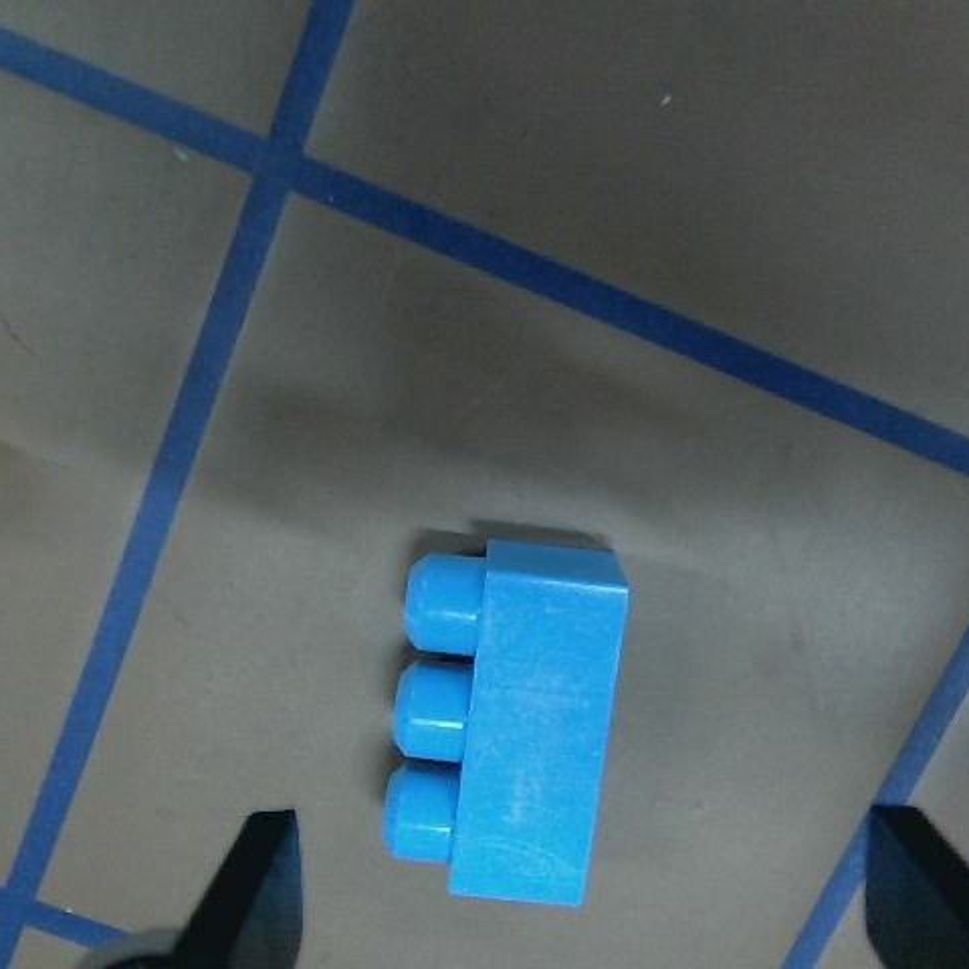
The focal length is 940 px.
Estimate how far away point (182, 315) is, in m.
0.249
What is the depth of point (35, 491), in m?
0.258
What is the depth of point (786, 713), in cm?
27.7
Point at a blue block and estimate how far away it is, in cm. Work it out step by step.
Location: (503, 727)
Endpoints: (485, 897), (523, 544)
Span in pixels = sqrt((523 - 485)**2 + (897 - 544)**2) = 355 px
True span ~ 9.5 cm
Depth = focal length * true span / span in pixels = 940 * 9.5 / 355 = 25.2 cm
